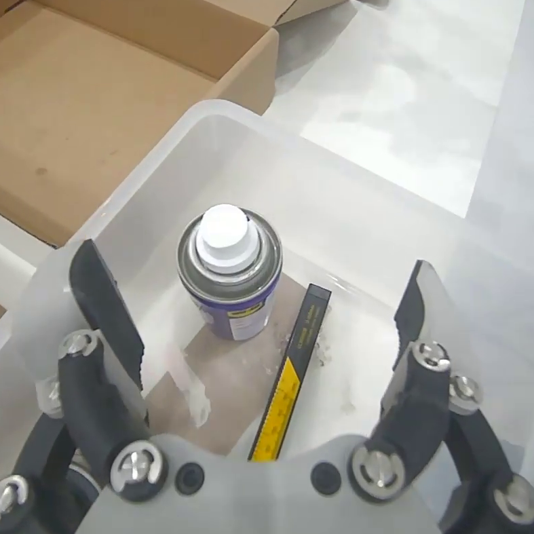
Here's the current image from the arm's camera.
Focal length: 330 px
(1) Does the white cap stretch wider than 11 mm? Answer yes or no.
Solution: yes
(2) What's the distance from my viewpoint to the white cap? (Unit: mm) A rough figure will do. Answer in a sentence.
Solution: The white cap lies at roughly 110 mm from the camera.
